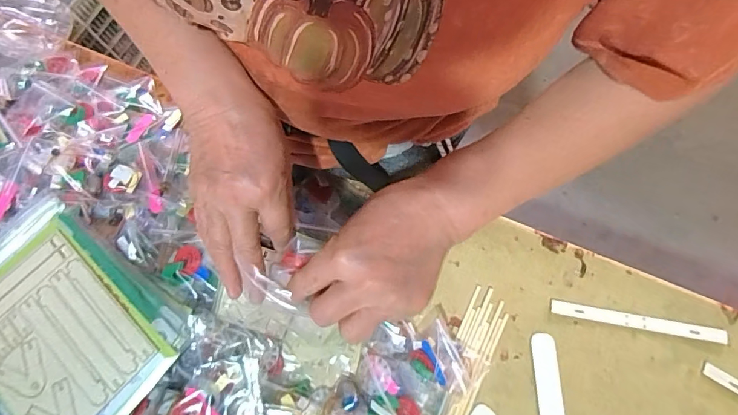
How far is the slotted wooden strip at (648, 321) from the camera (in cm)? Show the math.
Edge pixels: (550, 306), (728, 338)
True span ~ 21.3 cm
Span in pixels = sqrt((728 - 550)**2 + (338 - 306)**2) = 181 px
Focal length ~ 420 px
Depth = focal length * true span / span in pixels = 420 * 21.3 / 181 = 49.4 cm
